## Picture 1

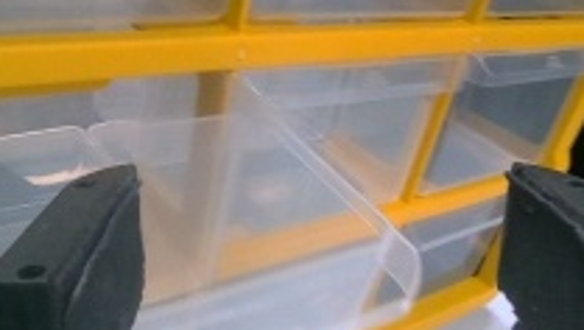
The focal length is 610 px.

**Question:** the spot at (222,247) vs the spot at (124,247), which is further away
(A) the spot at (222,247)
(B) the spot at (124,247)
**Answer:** A

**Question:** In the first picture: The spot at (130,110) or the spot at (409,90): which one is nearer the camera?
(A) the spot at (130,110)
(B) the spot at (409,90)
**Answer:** A

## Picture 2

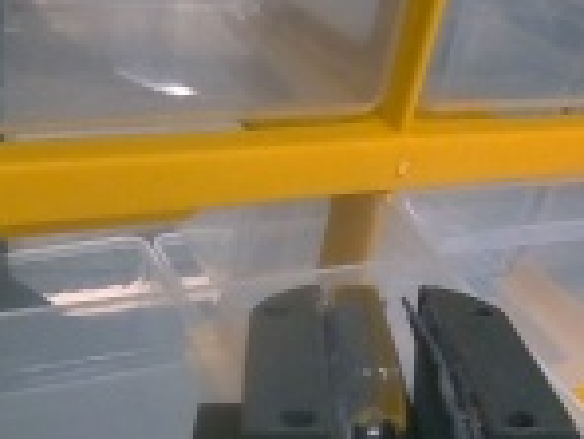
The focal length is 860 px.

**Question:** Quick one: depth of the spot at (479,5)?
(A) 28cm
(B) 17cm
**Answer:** B

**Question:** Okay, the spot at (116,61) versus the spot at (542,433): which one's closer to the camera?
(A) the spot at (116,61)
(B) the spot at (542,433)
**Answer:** B

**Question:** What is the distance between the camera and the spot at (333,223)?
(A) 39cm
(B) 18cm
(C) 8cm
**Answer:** B

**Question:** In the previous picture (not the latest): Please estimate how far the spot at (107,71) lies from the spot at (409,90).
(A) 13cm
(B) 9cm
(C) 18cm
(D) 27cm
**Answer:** A

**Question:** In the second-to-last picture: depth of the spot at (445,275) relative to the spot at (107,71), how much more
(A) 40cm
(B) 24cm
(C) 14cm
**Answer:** B

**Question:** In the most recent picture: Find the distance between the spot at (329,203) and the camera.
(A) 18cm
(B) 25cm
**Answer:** A

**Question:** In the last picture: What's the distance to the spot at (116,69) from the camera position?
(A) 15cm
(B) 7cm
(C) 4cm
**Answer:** A

